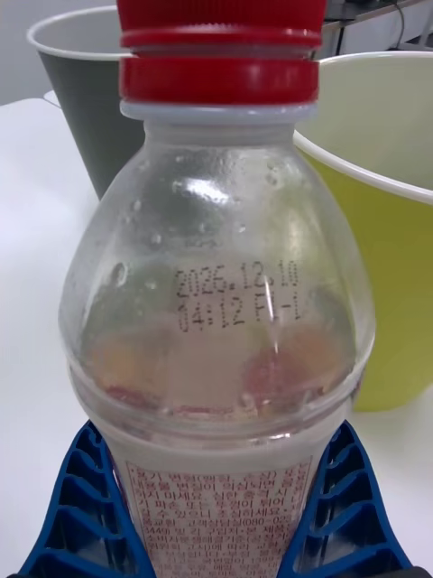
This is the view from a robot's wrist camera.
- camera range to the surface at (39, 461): 27.8 cm
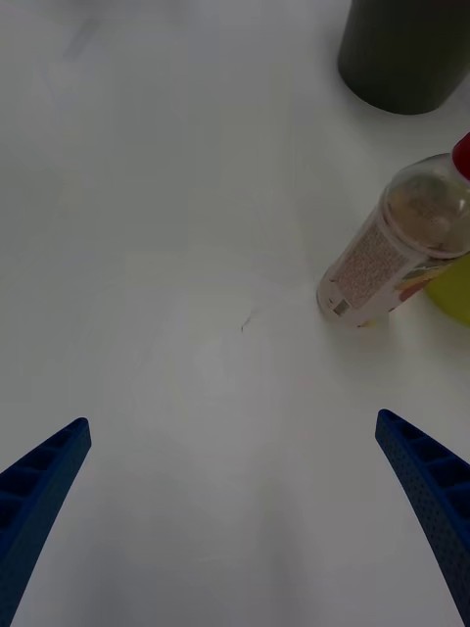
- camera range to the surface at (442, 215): 21.8 cm
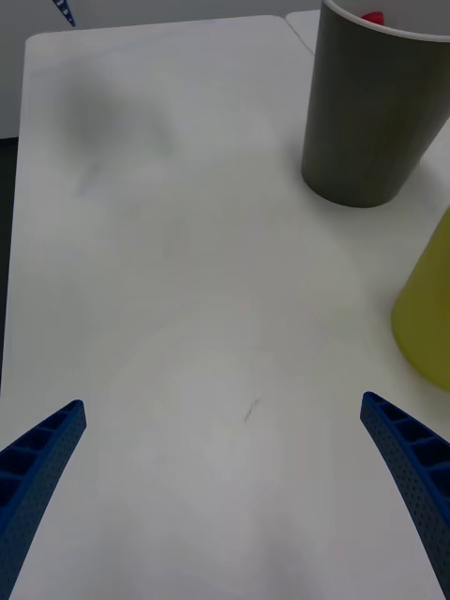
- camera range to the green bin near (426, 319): 36.0 cm
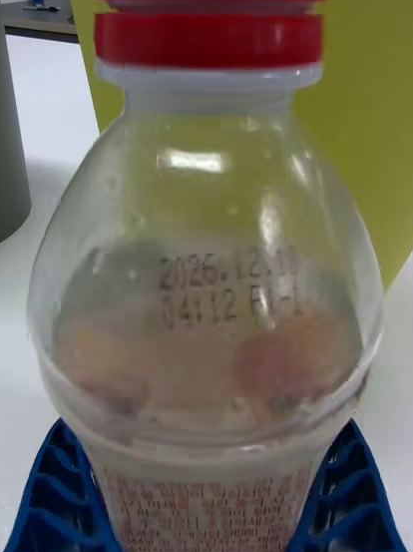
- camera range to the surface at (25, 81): 68.1 cm
